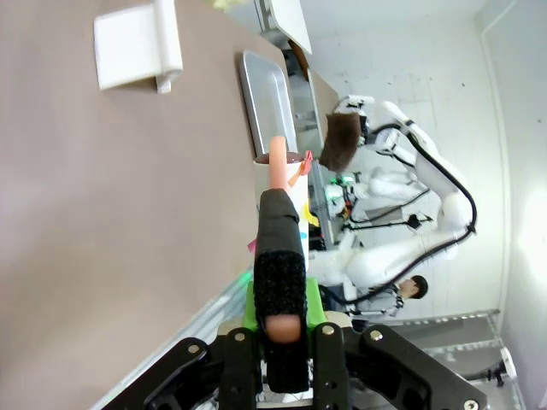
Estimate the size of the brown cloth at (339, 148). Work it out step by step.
Physical span: about 15.5 cm
Opposite edges: (335, 172), (345, 114)
Span in pixels = sqrt((345 - 335)^2 + (172 - 114)^2) = 59 px
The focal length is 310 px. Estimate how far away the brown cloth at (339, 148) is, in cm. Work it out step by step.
Depth = focal length * physical span / span in pixels = 310 * 15.5 / 59 = 81.4 cm
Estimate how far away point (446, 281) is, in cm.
394.9
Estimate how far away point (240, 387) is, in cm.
8.4
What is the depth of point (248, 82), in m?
0.693
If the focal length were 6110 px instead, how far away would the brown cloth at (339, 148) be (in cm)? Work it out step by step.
Depth = focal length * physical span / span in pixels = 6110 * 15.5 / 59 = 1605.2 cm
